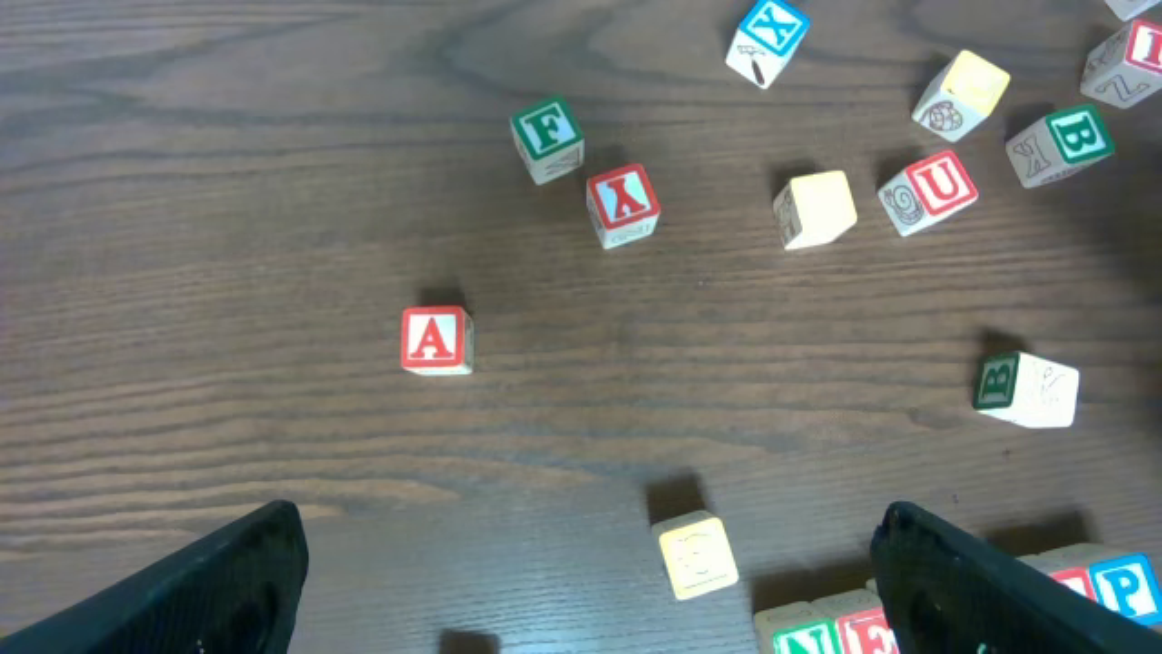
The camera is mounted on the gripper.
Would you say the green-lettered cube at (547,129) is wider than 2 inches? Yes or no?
No
